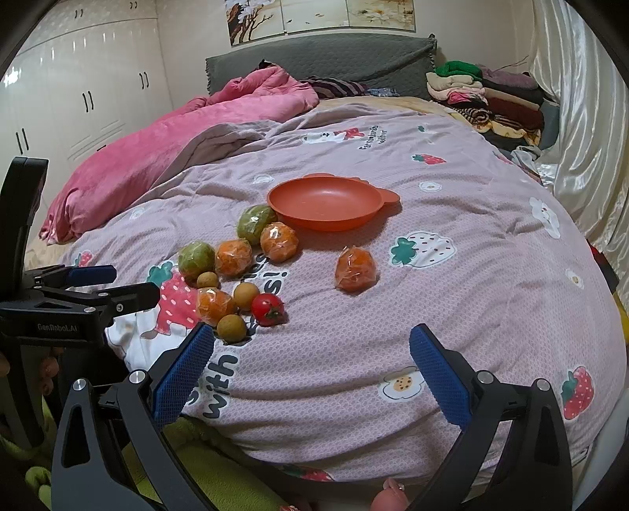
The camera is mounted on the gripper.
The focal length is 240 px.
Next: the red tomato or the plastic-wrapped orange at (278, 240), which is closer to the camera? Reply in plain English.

The red tomato is nearer.

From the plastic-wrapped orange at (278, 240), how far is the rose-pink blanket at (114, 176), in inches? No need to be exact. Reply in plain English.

It's about 17 inches.

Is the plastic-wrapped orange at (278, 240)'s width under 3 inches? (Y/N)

Y.

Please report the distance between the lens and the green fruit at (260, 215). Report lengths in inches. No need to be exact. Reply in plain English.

Approximately 11 inches.

